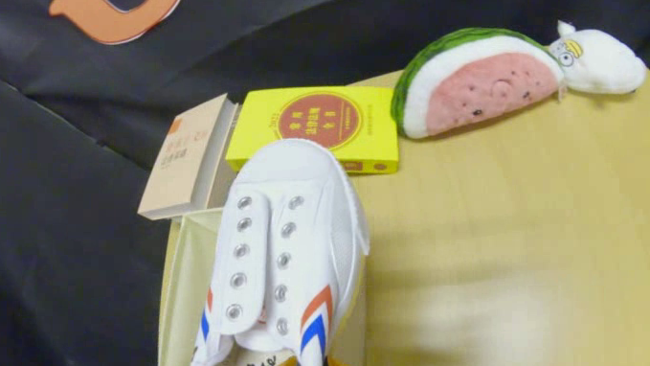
Tell me how far into the scene point (185,253) sits, measured from the camera. No need to be exact.
Answer:
Approx. 33 centimetres.
From where this photo was taken, how far away is the white canvas shoe at (280,255)? No need to be exact.
Answer:
Approx. 15 centimetres.
How much distance separates the camera from point (419,138)? No need to be exact.
Answer:
Approx. 48 centimetres.
